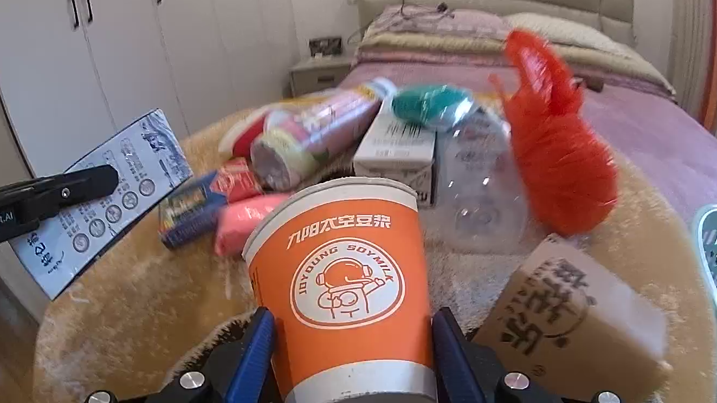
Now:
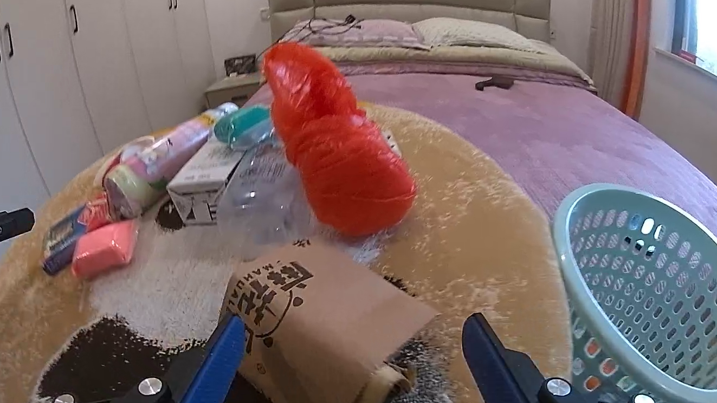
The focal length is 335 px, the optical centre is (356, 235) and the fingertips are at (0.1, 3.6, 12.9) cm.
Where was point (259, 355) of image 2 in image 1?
[541, 357]
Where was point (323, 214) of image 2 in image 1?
[549, 210]
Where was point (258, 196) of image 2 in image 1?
[488, 184]
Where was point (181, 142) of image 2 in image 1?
[343, 112]
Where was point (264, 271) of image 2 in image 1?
[547, 267]
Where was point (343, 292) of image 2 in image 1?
[612, 292]
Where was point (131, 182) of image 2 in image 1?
[294, 150]
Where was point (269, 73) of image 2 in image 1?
[517, 62]
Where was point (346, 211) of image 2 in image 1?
[572, 210]
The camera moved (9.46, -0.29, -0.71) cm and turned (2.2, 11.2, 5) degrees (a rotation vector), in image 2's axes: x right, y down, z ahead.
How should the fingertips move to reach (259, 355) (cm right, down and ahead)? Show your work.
Same point in image 1: (541, 357)
Lens distortion: too large to triangulate
Depth: about 12.7 cm
Right of the camera: about -4.0 cm
Down from the camera: about 5.0 cm
Offset = (right, down, depth) - fingertips = (-4.0, 5.0, 12.7) - (0.1, 3.6, 12.9) = (-4.1, 1.4, -0.2) cm
If I closed now, would that point be between the fingertips? maybe
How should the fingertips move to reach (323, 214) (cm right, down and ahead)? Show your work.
Same point in image 1: (549, 210)
Lens distortion: too large to triangulate
Depth: about 19.7 cm
Right of the camera = (x - centre x) * depth / focal length = (323 - 356) * 19.7 / 335 = -1.9 cm
Down from the camera = (y - centre y) * depth / focal length = (214 - 235) * 19.7 / 335 = -1.2 cm
Offset = (right, down, depth) - fingertips = (-1.9, -1.2, 19.7) - (0.1, 3.6, 12.9) = (-2.0, -4.8, 6.8) cm
If I closed now, would that point be between the fingertips? no
